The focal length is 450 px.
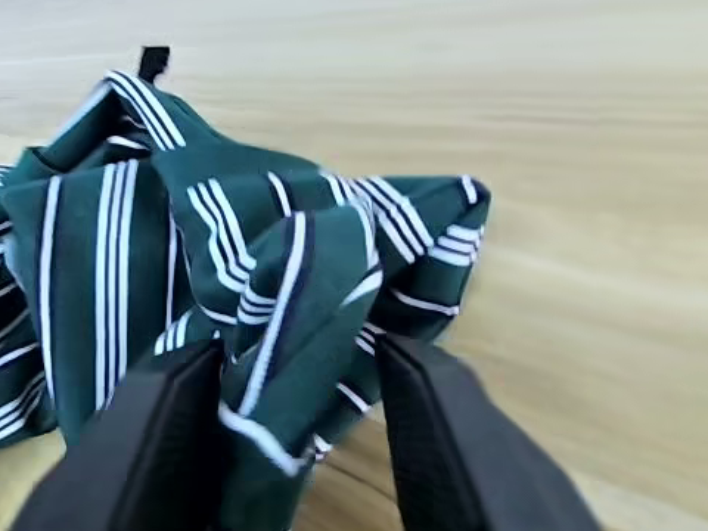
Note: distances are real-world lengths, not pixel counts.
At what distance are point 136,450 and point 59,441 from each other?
11.8cm

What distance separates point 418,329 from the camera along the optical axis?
0.413 ft

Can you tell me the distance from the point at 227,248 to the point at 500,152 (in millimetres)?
106

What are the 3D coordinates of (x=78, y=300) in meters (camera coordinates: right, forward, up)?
(-0.077, 0.120, -0.010)

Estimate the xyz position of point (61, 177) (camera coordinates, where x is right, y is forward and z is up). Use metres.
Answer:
(-0.084, 0.124, 0.025)

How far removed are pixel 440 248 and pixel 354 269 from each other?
48 millimetres

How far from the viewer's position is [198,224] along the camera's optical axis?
109 millimetres

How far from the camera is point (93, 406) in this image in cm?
11.9

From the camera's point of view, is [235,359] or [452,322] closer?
[235,359]

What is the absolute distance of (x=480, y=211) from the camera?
13.3 centimetres

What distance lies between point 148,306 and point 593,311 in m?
0.123

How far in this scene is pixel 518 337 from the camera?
0.417 feet

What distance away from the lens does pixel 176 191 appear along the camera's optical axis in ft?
0.373

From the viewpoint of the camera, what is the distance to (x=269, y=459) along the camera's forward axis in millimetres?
74

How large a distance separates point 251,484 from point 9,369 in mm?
119

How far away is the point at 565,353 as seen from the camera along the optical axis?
12.1cm

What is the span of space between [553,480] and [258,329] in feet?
0.174

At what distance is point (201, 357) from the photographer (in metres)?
0.074

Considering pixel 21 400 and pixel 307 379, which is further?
pixel 21 400

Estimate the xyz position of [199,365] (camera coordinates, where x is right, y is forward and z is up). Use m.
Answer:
(-0.026, 0.073, -0.017)

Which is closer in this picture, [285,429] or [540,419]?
[285,429]
